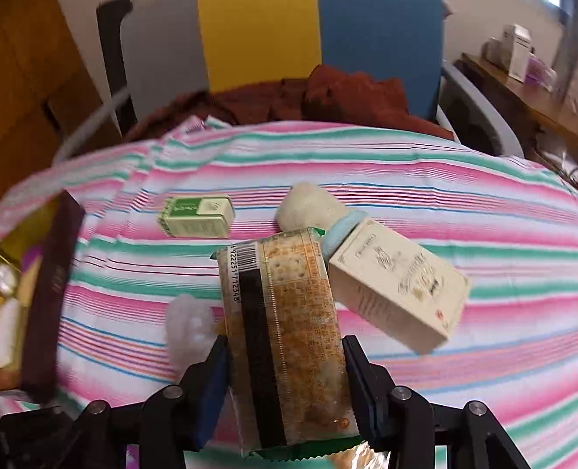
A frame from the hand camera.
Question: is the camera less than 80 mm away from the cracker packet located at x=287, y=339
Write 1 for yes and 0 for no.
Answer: 0

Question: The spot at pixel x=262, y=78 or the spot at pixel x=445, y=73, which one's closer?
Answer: the spot at pixel x=445, y=73

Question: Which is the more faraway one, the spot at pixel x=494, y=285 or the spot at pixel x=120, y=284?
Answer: the spot at pixel x=120, y=284

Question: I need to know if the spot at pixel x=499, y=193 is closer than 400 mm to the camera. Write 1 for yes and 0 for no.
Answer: 1

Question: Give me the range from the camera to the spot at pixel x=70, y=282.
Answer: 241 mm

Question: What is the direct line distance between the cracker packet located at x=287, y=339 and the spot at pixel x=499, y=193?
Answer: 332 mm

